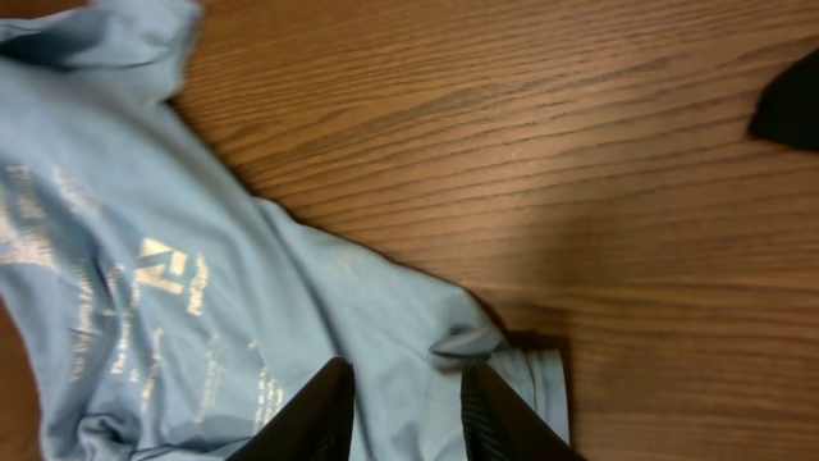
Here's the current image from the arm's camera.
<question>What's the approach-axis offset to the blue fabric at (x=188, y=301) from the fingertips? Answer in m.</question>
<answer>0.215</answer>
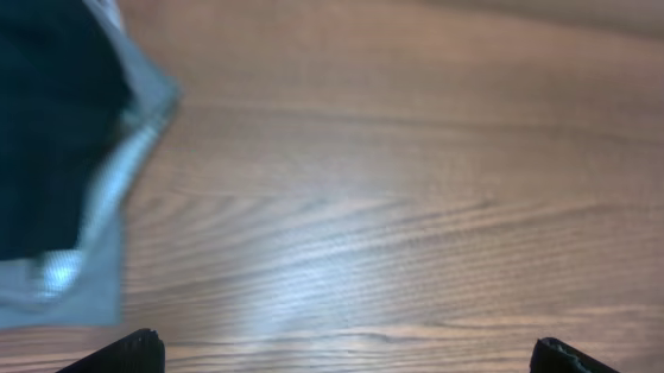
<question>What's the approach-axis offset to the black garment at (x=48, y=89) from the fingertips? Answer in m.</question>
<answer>0.155</answer>
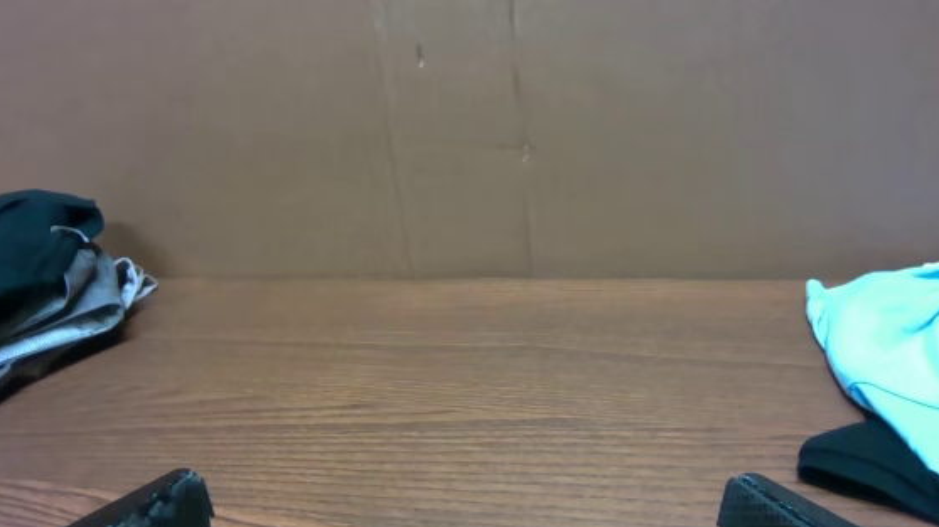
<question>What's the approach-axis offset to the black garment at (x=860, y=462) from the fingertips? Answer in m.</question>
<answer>0.181</answer>
